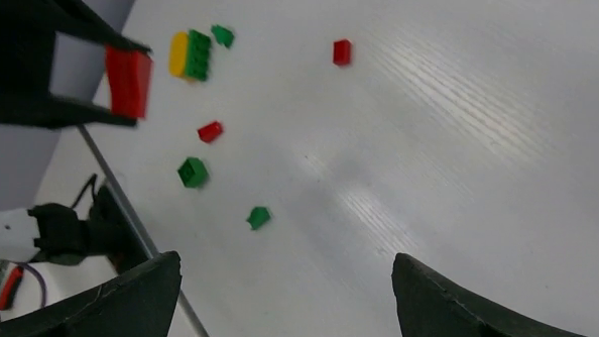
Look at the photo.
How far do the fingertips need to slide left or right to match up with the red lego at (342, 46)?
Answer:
Right by 49 millimetres.
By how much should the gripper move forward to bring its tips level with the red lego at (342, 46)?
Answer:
About 329 millimetres.
